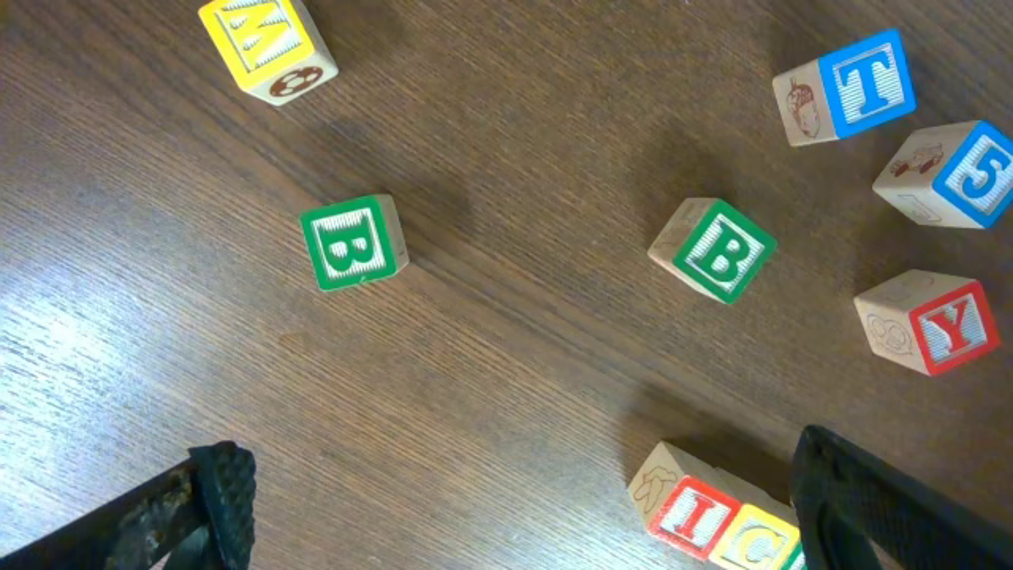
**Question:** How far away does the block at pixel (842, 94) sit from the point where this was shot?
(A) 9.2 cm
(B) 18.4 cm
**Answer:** (B) 18.4 cm

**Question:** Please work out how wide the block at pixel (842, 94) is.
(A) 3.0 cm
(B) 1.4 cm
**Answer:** (A) 3.0 cm

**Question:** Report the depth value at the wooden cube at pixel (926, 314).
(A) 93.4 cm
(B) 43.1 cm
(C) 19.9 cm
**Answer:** (C) 19.9 cm

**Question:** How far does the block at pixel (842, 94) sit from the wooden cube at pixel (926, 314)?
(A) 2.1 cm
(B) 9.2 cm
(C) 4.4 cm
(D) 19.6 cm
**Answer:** (B) 9.2 cm

